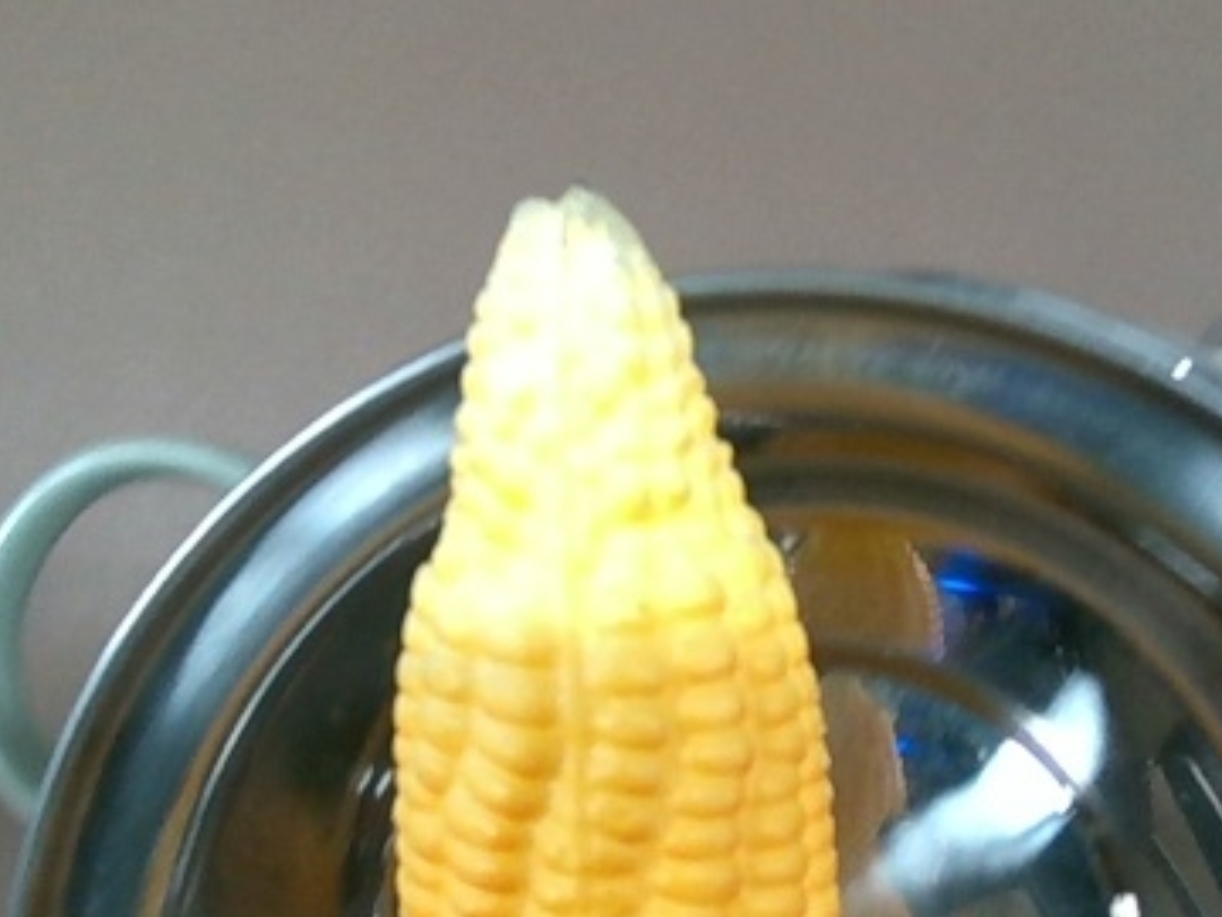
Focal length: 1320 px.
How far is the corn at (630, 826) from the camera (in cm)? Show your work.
Actual size ≈ 3.9 cm
Edges: (399, 837), (830, 818)
Size in pixels = √((830 − 399)² + (837 − 818)²) = 431 px
Distance = focal length × actual size / size in pixels = 1320 × 3.9 / 431 = 11.9 cm
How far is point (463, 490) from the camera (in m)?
0.116
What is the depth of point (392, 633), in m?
0.208
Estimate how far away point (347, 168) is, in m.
0.330
